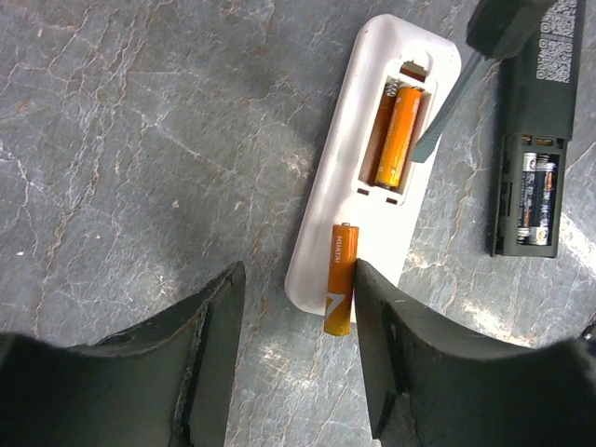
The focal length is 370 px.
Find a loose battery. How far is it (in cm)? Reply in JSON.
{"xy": [340, 279], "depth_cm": 14.3}
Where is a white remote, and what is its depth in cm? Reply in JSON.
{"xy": [326, 214], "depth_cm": 15.1}
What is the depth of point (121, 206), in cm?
15.1
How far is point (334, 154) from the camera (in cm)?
15.0
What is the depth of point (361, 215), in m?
0.152
